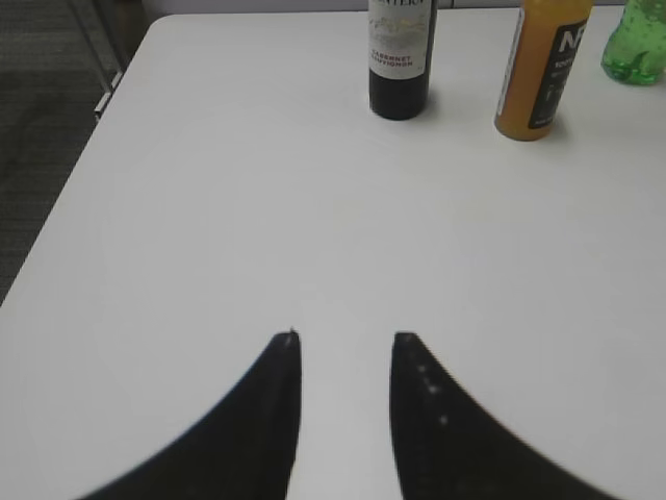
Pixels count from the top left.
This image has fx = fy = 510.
How much further along its pointing direction must the tool tip go to reach the level of the wine bottle near (401, 57)?
(A) 0.628 m (B) 0.267 m (C) 0.410 m
(C) 0.410 m
Q: lateral offset of the wine bottle near (401, 57) from the end effector's fingertips.
(A) right: 0.057 m (B) left: 0.057 m
(A) right: 0.057 m
in gripper-cam coordinates, is the wine bottle near (401, 57) an up move or a down move?
(A) up (B) down
(A) up
